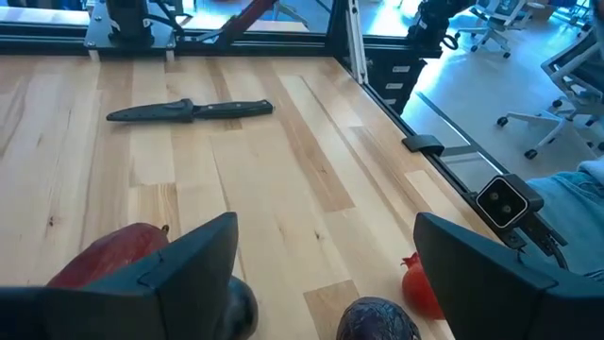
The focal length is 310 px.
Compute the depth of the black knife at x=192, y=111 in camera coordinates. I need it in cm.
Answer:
39.1 centimetres
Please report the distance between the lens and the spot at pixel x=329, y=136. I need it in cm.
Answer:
42.4 centimetres
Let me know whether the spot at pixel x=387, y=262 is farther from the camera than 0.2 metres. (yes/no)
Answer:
yes
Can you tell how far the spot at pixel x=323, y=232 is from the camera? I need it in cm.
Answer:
30.3 centimetres
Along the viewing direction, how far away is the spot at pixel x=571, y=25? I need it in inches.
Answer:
164.5 inches
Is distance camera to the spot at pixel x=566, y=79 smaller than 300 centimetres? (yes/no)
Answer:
yes
